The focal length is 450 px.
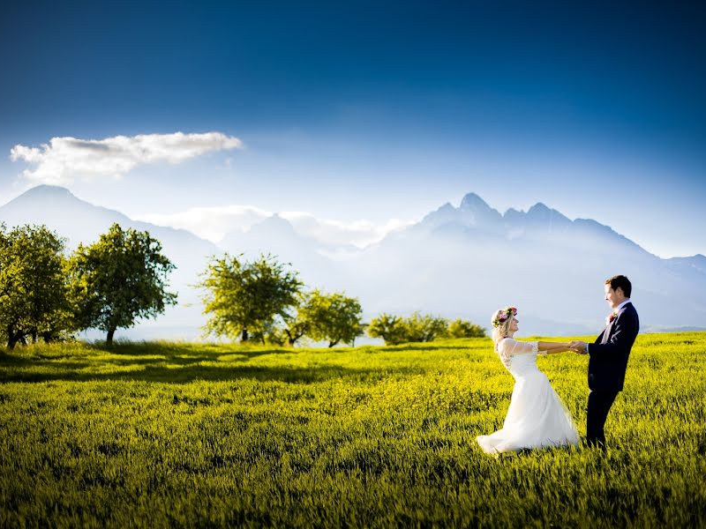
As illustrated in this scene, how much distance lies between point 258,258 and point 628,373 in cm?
4557

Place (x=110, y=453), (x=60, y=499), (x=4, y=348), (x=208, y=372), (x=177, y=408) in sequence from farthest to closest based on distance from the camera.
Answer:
(x=4, y=348) → (x=208, y=372) → (x=177, y=408) → (x=110, y=453) → (x=60, y=499)

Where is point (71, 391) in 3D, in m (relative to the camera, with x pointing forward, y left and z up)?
(16.73, 10.56, -4.77)

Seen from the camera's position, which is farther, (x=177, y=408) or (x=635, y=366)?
(x=635, y=366)

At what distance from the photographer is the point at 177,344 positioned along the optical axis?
3808 cm

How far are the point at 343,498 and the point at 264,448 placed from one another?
3.71 m

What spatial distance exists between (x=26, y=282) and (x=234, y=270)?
23.8 m

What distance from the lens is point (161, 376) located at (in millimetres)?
20622

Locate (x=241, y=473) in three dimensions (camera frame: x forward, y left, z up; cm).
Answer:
(770, 192, -358)

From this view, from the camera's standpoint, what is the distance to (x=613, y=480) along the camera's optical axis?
6271 millimetres

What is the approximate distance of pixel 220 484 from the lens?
7.07 meters

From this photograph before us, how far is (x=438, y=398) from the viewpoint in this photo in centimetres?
1416

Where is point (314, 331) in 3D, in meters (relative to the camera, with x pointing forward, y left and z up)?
(72.82, 6.24, -10.96)

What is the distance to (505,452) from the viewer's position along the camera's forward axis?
781 cm

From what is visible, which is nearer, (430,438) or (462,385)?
(430,438)

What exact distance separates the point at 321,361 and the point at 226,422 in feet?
50.4

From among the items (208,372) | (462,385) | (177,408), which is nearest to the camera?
(177,408)

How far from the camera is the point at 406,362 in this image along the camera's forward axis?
2472 cm

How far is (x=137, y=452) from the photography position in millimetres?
9069

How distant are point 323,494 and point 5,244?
129 ft

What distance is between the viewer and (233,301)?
52914 mm

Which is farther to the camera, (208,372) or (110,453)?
(208,372)

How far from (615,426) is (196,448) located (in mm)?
8574
